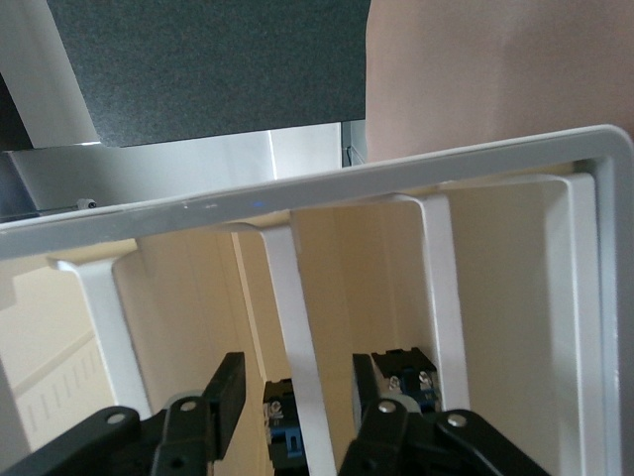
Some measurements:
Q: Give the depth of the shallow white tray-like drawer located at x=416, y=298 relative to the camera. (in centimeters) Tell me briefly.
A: Somewhere near 20.3 centimeters.
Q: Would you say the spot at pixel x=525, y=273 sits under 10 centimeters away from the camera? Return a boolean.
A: False
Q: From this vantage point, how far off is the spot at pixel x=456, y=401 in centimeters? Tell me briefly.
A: I'd estimate 17.9 centimeters.
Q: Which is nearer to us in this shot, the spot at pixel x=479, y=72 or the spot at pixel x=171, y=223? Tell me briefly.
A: The spot at pixel x=171, y=223 is in front.
